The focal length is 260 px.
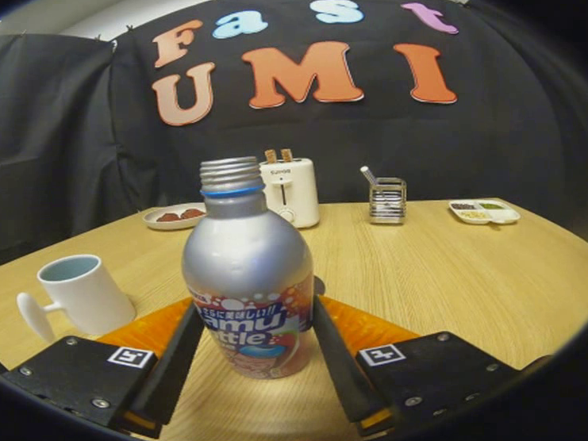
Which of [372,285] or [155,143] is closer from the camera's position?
[372,285]

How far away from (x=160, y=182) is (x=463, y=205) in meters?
1.064

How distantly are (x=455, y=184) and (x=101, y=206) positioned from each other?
1266 millimetres

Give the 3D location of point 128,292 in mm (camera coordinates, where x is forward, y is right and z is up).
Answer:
(293, -223, -118)

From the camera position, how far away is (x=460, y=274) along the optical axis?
0.283 m

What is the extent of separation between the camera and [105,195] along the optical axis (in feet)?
2.651

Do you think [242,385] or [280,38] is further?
[280,38]

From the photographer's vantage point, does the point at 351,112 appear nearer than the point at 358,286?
No

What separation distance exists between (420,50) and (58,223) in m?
1.441

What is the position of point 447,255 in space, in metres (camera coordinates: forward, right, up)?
(0.341, 0.236, -0.062)

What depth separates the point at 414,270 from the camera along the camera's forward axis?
317 mm

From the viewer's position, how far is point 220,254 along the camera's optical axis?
0.105 m

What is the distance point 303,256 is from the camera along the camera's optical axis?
4.78 inches

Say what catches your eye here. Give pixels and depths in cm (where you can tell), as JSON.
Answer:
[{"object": "plate", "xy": [155, 224], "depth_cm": 57.3}, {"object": "toaster", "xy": [291, 190], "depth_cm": 52.5}, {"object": "wire holder", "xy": [387, 199]}, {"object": "white cup", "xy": [84, 294], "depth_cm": 17.4}, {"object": "divided tray", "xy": [483, 212]}, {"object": "bottle", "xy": [248, 272], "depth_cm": 10.4}]

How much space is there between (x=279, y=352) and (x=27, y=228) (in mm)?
951

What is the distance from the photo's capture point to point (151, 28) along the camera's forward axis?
699 millimetres

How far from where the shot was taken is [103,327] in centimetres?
18.7

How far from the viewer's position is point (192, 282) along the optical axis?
0.110m
